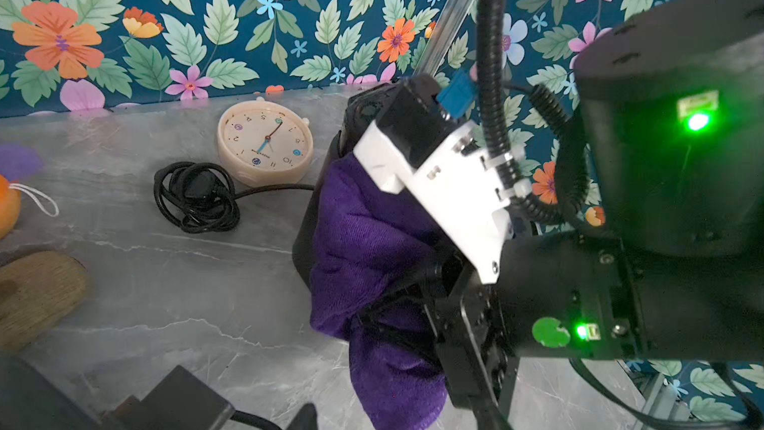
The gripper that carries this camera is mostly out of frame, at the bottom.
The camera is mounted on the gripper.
Prompt: side-to-side offset of the cream clock at x=264, y=142 from fingertips
Reply in plain English.
Response: The side-to-side move that centers the gripper on the cream clock at x=264, y=142 is 19.4 cm to the left.

Prompt: would 80 cm of forward travel leave the gripper short of the cream clock at x=264, y=142
Response: No.

